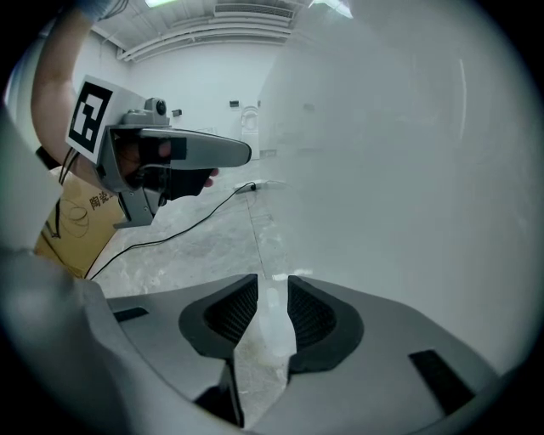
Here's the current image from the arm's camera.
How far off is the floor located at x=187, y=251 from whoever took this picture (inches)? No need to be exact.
Around 17 in
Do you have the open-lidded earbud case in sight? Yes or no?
No
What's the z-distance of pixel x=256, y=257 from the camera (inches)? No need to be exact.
Around 17 in
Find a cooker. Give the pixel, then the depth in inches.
I don't see any cooker in this image.
